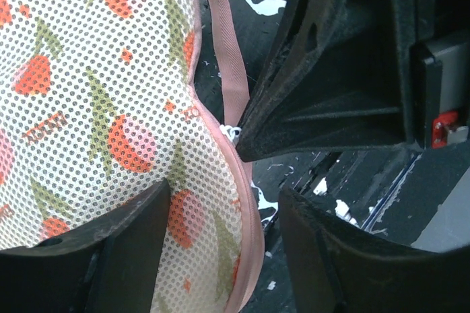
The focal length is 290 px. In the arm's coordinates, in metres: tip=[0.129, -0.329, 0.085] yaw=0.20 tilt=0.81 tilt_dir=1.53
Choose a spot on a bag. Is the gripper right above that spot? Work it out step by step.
Bag: pixel (79, 121)
Where the gripper would land: (222, 190)
Offset right in the image ≈ -0.068 m
Offset up in the image ≈ 0.036 m
Image right, in the arm's axes = (cos(yaw), sin(yaw)) = (cos(0.20), sin(0.20)) = (0.980, 0.199)
Image up, in the arm's axes = (-sin(yaw), cos(yaw)) = (-0.199, 0.980)
Move = offset right * image right + offset up * image up = -0.068 * (0.980, 0.199) + 0.036 * (-0.199, 0.980) = (-0.074, 0.022) m
New position = tip + move = (0.129, -0.329) + (-0.074, 0.022) = (0.055, -0.307) m
Distance to move = sqrt((-0.074)^2 + 0.022^2) = 0.077 m
Lined up (within 0.02 m)? 0.077 >= 0.02, so no
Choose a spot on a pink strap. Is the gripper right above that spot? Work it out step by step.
Pink strap: pixel (226, 48)
Where the gripper would land: (222, 190)
Offset right in the image ≈ 0.019 m
Offset up in the image ≈ 0.090 m
Image right, in the arm's axes = (cos(yaw), sin(yaw)) = (cos(0.20), sin(0.20)) = (0.980, 0.199)
Image up, in the arm's axes = (-sin(yaw), cos(yaw)) = (-0.199, 0.980)
Move = offset right * image right + offset up * image up = 0.019 * (0.980, 0.199) + 0.090 * (-0.199, 0.980) = (0.001, 0.092) m
New position = tip + move = (0.129, -0.329) + (0.001, 0.092) = (0.130, -0.237) m
Distance to move = sqrt(0.001^2 + 0.092^2) = 0.092 m
Lined up (within 0.02 m)? 0.092 >= 0.02, so no
